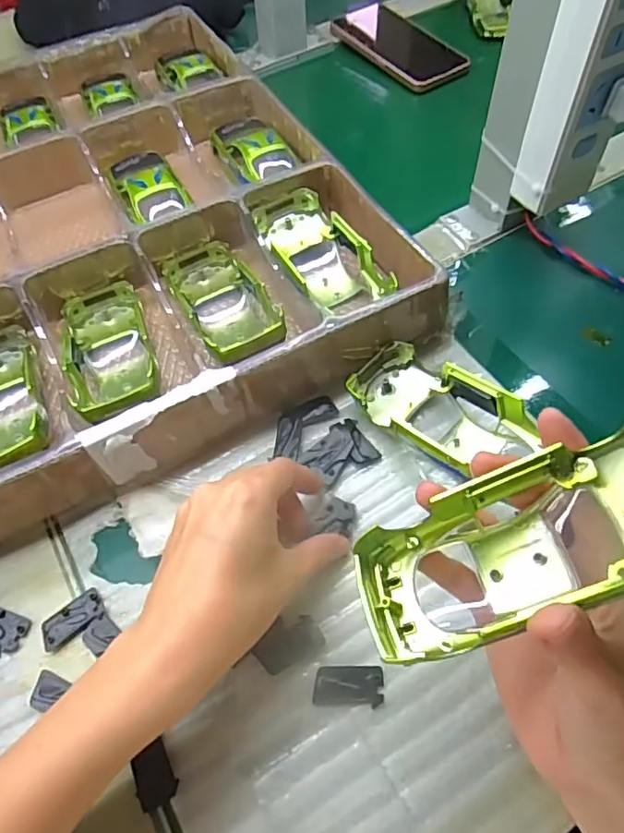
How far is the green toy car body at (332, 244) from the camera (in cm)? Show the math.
Opposite edges: (286, 193), (374, 299)
Real size ~ 9.8 cm
Apparent size = sqrt((374 - 286)**2 + (299 - 193)**2) = 138 px
Focal length ~ 560 px
Depth = focal length * real size / apparent size = 560 * 9.8 / 138 = 39.8 cm
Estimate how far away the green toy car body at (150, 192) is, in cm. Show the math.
Opposite edges: (134, 155), (163, 216)
Real size ~ 5.4 cm
Apparent size = sqrt((163 - 134)**2 + (216 - 155)**2) = 68 px
Depth = focal length * real size / apparent size = 560 * 5.4 / 68 = 44.5 cm
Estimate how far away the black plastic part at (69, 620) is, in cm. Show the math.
Opposite edges: (43, 643), (101, 598)
Real size ~ 3.9 cm
Apparent size = sqrt((101 - 43)**2 + (643 - 598)**2) = 73 px
Depth = focal length * real size / apparent size = 560 * 3.9 / 73 = 29.9 cm
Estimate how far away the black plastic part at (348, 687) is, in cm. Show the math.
Opposite edges: (313, 686), (383, 687)
Real size ~ 3.4 cm
Apparent size = sqrt((383 - 313)**2 + (687 - 686)**2) = 70 px
Depth = focal length * real size / apparent size = 560 * 3.4 / 70 = 27.2 cm
